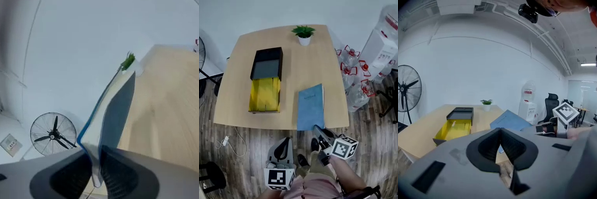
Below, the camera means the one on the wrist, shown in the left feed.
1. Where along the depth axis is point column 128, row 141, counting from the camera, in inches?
12 inches.
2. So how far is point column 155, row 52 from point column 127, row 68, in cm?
26 centimetres.
